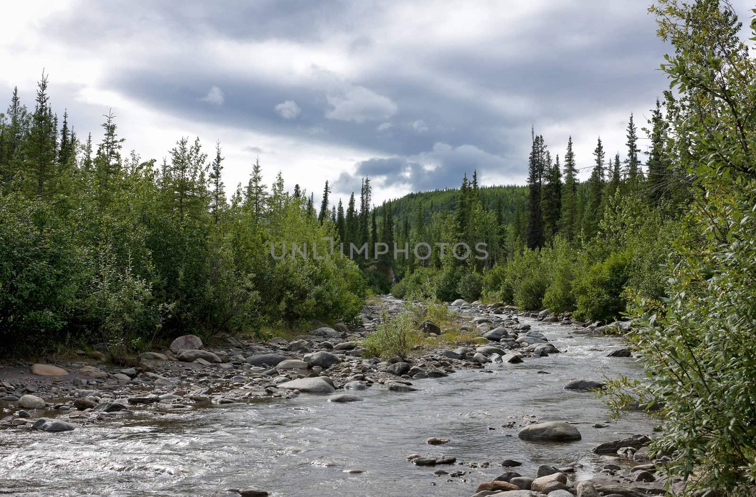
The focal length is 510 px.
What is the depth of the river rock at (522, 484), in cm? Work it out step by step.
Endpoints: (509, 482), (532, 482)
Real span ≈ 28.9 cm
Span in pixels = 532 − 509 = 23 px
Depth = focal length × real span / span in pixels = 510 × 28.9 / 23 = 640.8 cm
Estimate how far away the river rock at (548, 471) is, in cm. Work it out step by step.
Endpoints: (536, 476), (560, 470)
Real span ≈ 33.1 cm
Span in pixels = √((560 − 536)² + (476 − 470)²) = 25 px
Depth = focal length × real span / span in pixels = 510 × 33.1 / 25 = 675.2 cm
